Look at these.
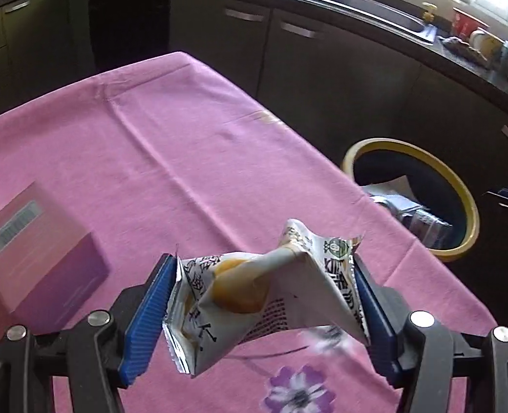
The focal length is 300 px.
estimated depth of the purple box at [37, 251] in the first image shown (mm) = 150
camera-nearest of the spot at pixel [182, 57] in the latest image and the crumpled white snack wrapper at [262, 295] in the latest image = crumpled white snack wrapper at [262, 295] in the latest image
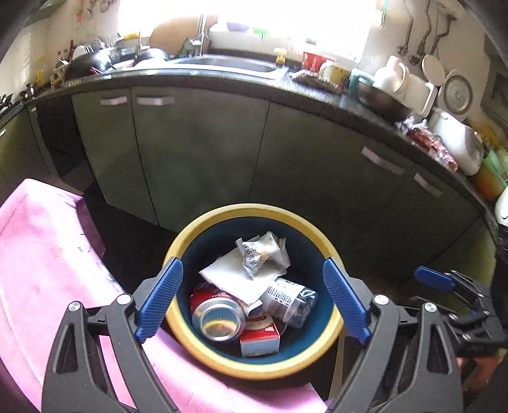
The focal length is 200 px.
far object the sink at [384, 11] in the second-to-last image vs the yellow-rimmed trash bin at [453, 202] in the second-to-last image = sink
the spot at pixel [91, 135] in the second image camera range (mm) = 549
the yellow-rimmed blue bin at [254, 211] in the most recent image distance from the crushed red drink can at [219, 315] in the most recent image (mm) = 152
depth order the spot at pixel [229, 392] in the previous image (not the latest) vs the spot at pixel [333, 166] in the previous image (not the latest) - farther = spot at pixel [333, 166] in the previous image (not the latest)
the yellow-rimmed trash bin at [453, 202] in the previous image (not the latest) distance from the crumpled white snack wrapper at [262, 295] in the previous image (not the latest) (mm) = 456
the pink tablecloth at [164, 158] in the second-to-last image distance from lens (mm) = 293
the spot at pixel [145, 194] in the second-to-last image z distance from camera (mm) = 260
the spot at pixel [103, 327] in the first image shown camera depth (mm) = 67
